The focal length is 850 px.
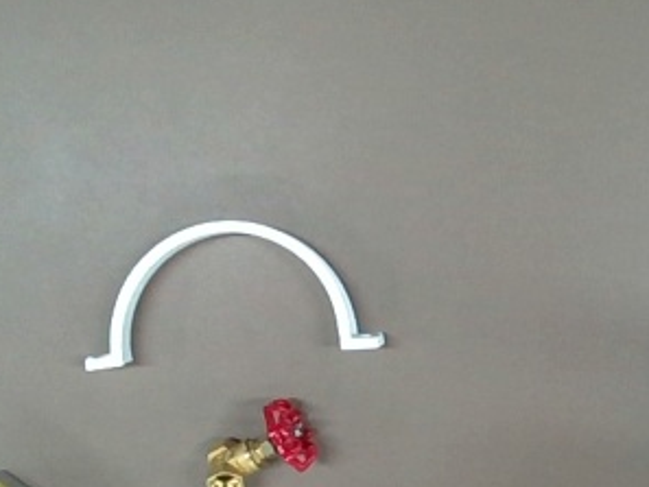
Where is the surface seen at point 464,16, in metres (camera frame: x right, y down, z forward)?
(0.094, -0.149, 0.582)

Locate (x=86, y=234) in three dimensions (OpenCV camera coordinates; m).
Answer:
(-0.161, -0.004, 0.604)

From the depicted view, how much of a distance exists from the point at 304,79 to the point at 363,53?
4.3 centimetres

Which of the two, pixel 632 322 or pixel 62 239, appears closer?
pixel 632 322

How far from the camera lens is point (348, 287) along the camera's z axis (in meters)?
0.59

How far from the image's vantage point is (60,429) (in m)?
0.60

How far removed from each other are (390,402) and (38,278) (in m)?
0.26

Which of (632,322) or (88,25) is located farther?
(88,25)

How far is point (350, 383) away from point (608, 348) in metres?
0.18

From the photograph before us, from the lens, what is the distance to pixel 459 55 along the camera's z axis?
1.909 ft

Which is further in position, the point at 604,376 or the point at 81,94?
the point at 81,94

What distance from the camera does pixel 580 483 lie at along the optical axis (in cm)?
56.8

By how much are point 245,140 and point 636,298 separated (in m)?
0.29

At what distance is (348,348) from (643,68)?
0.895ft

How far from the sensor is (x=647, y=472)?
0.56 metres

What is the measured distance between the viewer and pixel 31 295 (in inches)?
23.90

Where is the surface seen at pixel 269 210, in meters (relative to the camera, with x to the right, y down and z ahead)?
(-0.036, -0.020, 0.592)

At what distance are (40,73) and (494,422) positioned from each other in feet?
1.28

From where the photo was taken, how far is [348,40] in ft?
1.93

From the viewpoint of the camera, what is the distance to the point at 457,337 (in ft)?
1.90

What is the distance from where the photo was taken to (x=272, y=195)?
0.59m
